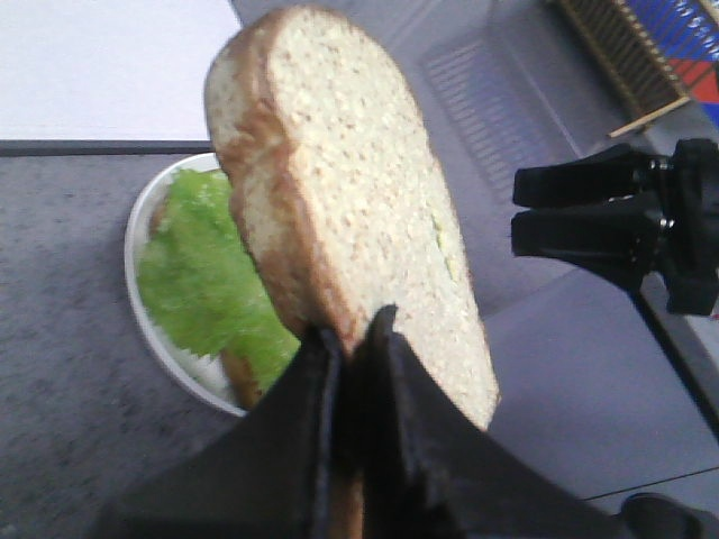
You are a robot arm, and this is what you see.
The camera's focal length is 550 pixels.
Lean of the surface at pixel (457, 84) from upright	87 deg
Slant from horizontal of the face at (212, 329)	15 deg
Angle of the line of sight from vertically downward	53 deg
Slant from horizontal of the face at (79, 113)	3 deg
